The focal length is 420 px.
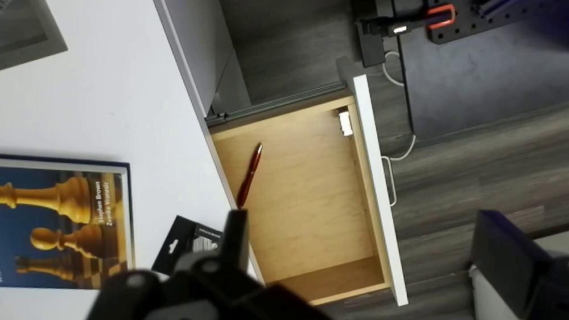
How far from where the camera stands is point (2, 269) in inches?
22.34

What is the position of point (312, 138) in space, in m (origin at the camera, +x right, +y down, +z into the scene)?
(0.049, -0.038, 0.737)

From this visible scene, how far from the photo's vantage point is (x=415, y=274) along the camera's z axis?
1.724 metres

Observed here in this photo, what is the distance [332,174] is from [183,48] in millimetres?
344

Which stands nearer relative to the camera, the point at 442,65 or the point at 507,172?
the point at 442,65

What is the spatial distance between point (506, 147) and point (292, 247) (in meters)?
1.064

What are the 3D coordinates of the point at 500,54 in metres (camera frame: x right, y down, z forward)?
(0.330, -0.160, 0.651)

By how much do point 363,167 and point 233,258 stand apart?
0.564 meters

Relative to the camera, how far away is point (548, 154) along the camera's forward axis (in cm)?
152.9

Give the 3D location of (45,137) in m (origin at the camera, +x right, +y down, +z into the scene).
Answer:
(-0.314, -0.029, 0.548)

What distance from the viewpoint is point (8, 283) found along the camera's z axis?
0.578 m

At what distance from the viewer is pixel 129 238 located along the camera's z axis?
577 mm

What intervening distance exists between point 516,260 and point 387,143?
1381 millimetres

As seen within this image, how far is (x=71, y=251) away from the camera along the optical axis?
0.565 m

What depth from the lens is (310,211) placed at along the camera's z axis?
791 millimetres

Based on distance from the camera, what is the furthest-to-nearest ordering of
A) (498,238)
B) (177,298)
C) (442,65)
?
1. (442,65)
2. (498,238)
3. (177,298)

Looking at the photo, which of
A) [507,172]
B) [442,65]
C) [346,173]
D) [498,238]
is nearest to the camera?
[498,238]

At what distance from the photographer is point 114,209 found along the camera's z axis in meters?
0.547

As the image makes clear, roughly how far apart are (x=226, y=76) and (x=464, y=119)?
509mm

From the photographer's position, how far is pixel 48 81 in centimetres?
52.2

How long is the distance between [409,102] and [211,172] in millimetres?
335

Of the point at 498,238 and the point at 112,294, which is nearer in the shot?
the point at 112,294

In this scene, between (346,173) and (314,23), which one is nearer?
(346,173)
